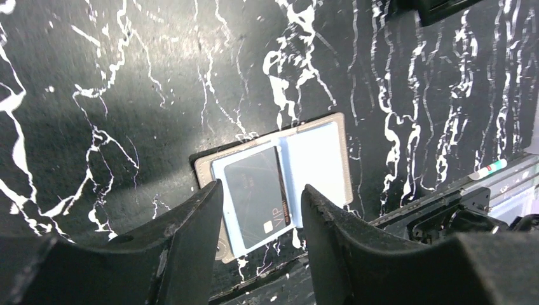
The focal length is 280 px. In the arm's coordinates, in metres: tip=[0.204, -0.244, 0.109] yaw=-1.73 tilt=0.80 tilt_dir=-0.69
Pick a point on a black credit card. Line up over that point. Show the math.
Black credit card: pixel (253, 175)
Where the gripper would land: (212, 157)
Offset right in the image ~ 0.035 m
Offset up in the image ~ -0.019 m
Image right, in the arm's axes = (cos(yaw), sin(yaw)) = (cos(-1.73), sin(-1.73)) = (-0.159, -0.987)
Image up, in the arm's axes = (-sin(yaw), cos(yaw)) = (0.987, -0.159)
Move = offset right * image right + offset up * image up = 0.035 * (-0.159, -0.987) + (-0.019) * (0.987, -0.159) = (-0.024, -0.032) m
Goal = tip + move = (0.204, -0.244) + (-0.024, -0.032) = (0.180, -0.276) m
Length of the move = sqrt((-0.024)**2 + (-0.032)**2) = 0.040 m
Lined up before moving (within 0.02 m)? 0.040 >= 0.02, so no
